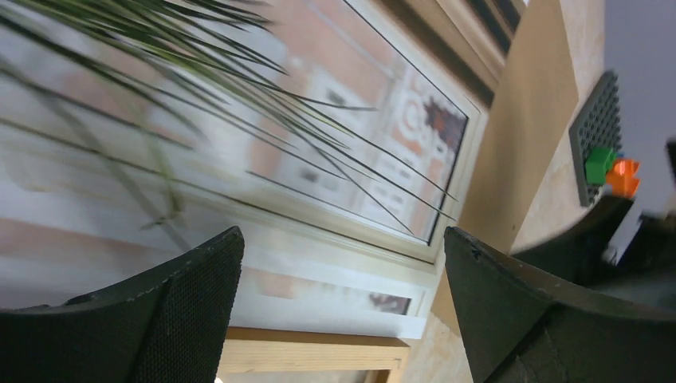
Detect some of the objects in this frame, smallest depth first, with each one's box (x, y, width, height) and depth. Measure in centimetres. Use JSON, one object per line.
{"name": "green plant", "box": [0, 0, 446, 231], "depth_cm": 12.9}
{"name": "light wooden frame", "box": [218, 327, 192, 56], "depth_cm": 15.7}
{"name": "white picture frame", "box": [0, 0, 488, 338], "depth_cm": 17.3}
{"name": "light wooden frame", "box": [405, 0, 100, 92], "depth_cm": 23.3}
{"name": "brown cardboard sheet", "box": [458, 0, 121, 253], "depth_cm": 32.7}
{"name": "green toy block", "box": [585, 148, 32, 37], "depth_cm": 40.5}

